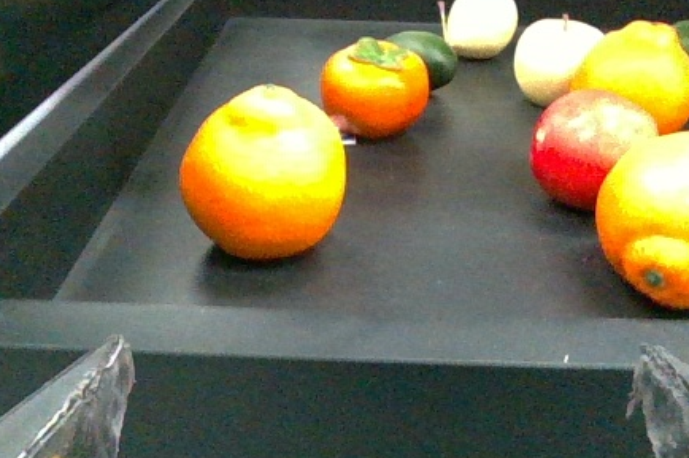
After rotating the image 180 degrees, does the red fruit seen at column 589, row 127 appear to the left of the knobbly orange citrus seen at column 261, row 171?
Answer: Yes.
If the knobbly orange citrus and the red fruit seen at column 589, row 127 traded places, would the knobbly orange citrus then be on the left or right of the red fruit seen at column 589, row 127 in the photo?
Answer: Right.
